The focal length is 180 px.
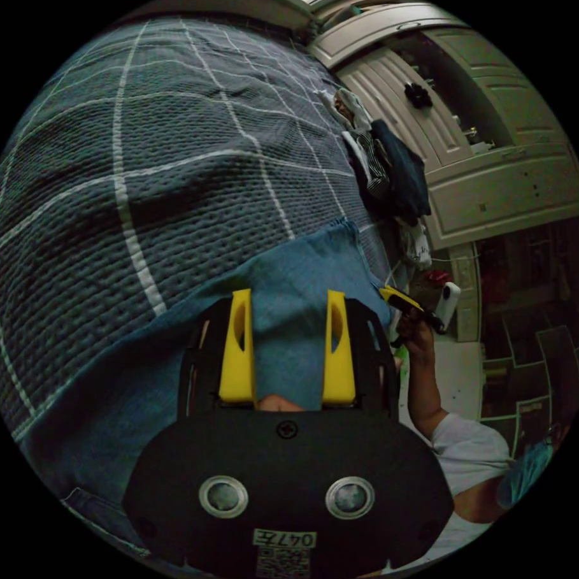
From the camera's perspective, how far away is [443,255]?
130.3 cm

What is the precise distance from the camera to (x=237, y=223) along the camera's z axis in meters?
0.259

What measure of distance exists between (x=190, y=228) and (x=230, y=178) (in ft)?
0.376

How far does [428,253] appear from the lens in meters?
0.891

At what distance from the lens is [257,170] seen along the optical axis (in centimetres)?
29.5

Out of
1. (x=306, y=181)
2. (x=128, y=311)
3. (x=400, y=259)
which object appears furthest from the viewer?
(x=400, y=259)

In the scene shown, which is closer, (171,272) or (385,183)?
(171,272)

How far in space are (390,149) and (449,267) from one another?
1436mm

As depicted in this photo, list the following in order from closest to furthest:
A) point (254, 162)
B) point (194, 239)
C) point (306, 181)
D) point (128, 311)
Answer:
point (128, 311) < point (194, 239) < point (254, 162) < point (306, 181)

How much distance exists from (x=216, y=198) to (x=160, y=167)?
0.100 meters

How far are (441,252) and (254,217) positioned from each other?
1.802m

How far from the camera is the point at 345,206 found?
0.514 m

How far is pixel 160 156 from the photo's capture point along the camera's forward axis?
18.2 cm

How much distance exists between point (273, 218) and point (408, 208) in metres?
0.545

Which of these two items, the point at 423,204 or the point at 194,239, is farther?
the point at 423,204

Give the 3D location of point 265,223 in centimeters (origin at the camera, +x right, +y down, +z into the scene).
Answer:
(-4.1, -11.3, 29.6)

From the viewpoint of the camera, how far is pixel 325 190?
0.454 metres

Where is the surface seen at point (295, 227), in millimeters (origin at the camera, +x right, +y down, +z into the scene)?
(11, -124, 347)

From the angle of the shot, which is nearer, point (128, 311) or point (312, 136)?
point (128, 311)

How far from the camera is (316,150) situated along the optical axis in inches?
18.32

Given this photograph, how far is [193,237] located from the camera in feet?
0.702

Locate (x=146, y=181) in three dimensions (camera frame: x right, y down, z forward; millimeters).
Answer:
(-187, -142, 165)

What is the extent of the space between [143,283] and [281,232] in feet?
0.774
